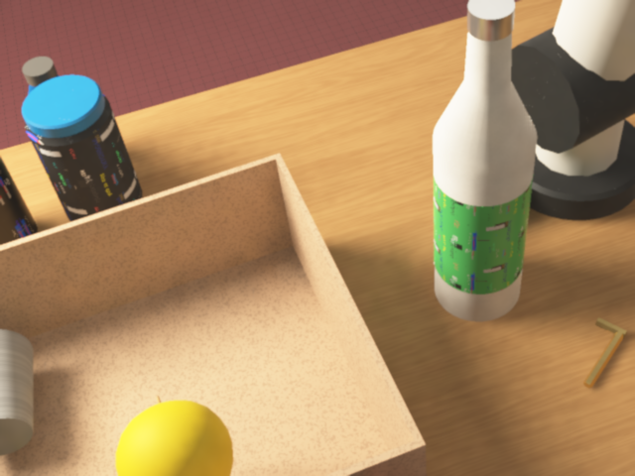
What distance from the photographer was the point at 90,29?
219.9cm

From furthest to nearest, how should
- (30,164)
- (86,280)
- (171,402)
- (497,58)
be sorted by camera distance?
(30,164)
(86,280)
(171,402)
(497,58)

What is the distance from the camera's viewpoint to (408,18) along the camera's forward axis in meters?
2.091

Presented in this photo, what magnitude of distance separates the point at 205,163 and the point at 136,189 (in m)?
0.087

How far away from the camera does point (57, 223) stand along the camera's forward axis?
2.971ft

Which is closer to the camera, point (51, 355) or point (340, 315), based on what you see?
point (340, 315)

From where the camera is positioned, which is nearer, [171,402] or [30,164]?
[171,402]

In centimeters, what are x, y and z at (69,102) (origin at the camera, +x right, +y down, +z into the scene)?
(-22.5, -12.3, 80.3)

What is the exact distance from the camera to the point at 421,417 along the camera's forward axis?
71.9 centimetres

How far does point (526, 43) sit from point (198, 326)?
1.243 feet

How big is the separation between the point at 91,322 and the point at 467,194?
0.373 metres

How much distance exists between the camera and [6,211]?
84.2 cm

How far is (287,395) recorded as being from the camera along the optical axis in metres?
0.743

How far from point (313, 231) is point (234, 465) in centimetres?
19.7

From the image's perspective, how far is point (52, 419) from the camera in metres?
0.752

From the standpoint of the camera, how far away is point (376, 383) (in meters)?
0.646

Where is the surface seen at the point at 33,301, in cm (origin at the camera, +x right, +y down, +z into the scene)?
(-25.0, 5.6, 78.0)
